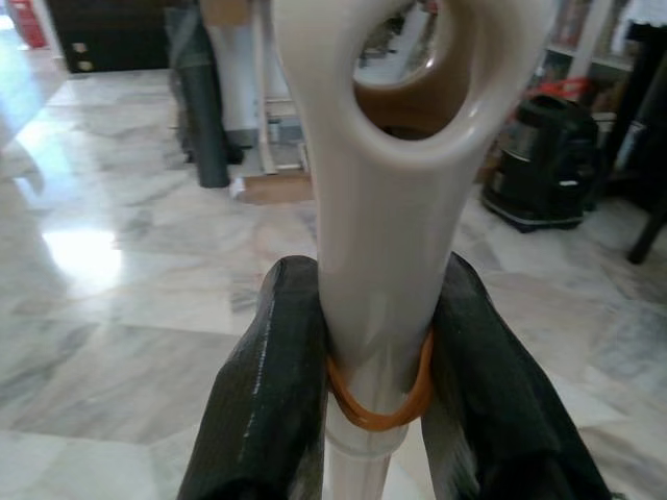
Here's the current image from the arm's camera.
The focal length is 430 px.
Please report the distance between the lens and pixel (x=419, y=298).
The camera is 0.068m from pixel (x=419, y=298).
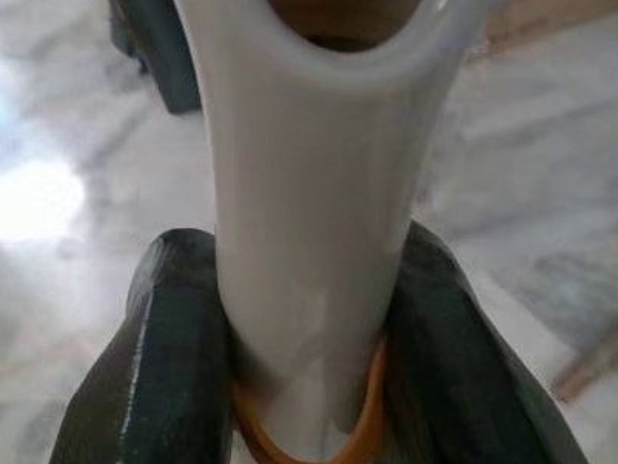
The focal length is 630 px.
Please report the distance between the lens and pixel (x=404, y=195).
The camera is 0.068m from pixel (x=404, y=195).
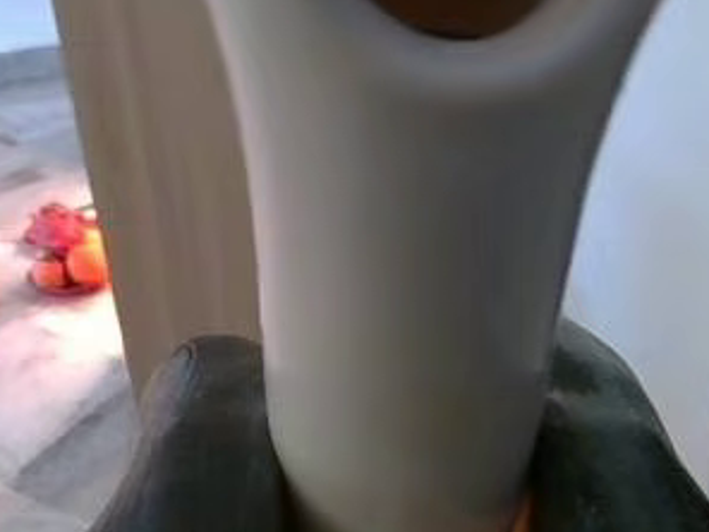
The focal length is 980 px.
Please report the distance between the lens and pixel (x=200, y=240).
The camera is 1.073m from pixel (x=200, y=240).
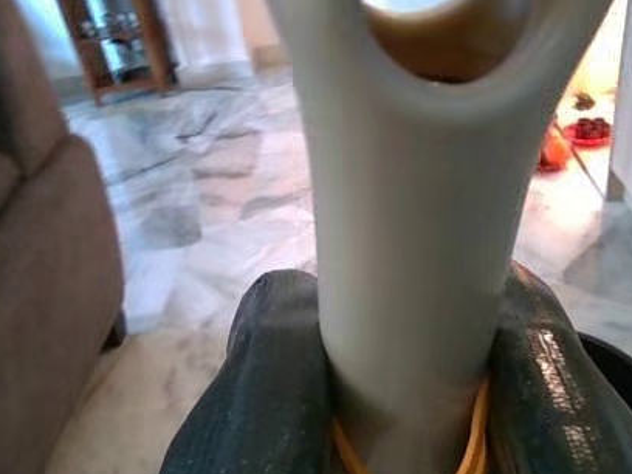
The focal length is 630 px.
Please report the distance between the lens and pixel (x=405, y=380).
The camera is 0.070m from pixel (x=405, y=380).
